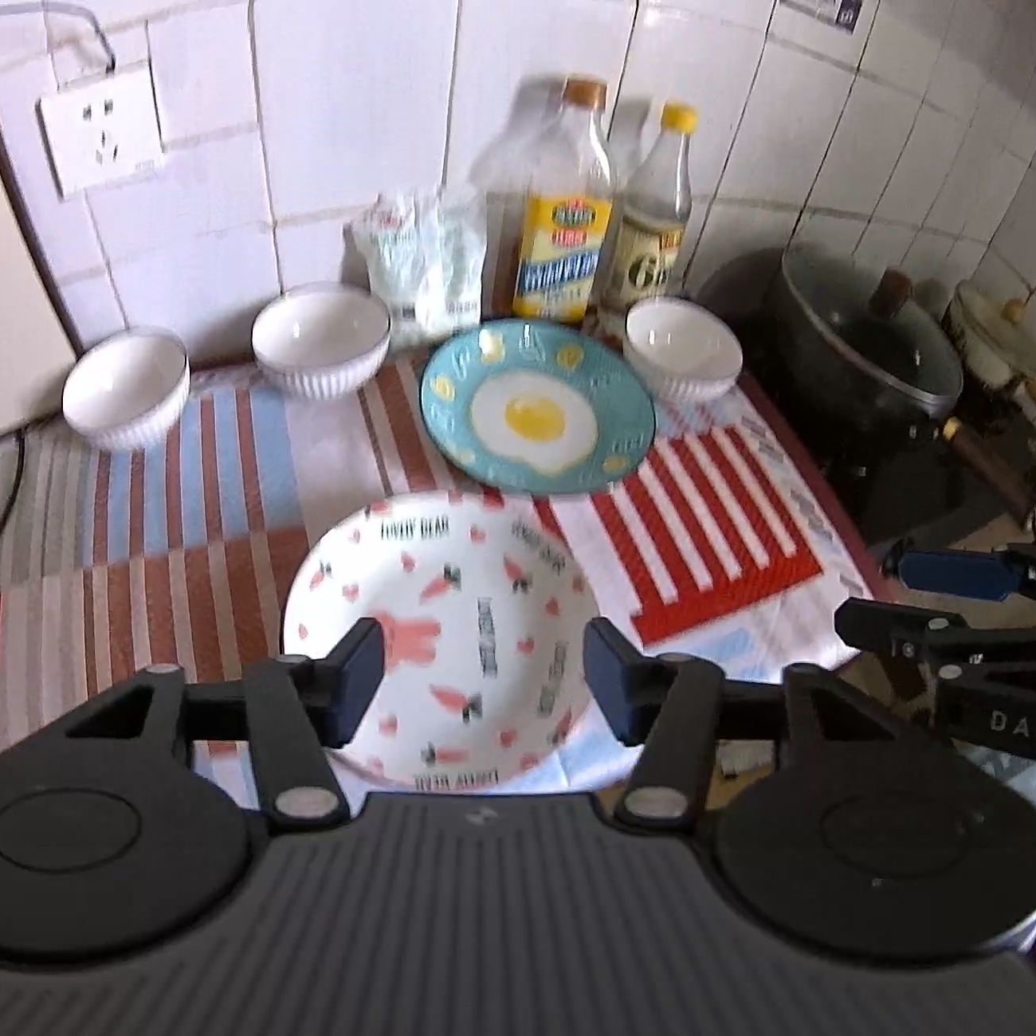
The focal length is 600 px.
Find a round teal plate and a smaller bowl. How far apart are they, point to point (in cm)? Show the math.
Round teal plate: pixel (526, 404), depth ≈ 50.2 cm
Smaller bowl: pixel (322, 339), depth ≈ 48.9 cm
Difference across the image ≈ 18.4 cm
Depth difference = 50.2 - 48.9 = 1.3 cm
Distance = √(difference across the image² + depth difference²) = √(18.4² + 1.3²) = 18.4 cm
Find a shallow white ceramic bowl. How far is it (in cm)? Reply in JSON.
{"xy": [127, 390], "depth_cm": 45.0}
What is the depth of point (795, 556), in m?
0.444
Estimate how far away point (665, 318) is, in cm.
52.6
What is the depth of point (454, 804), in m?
0.063
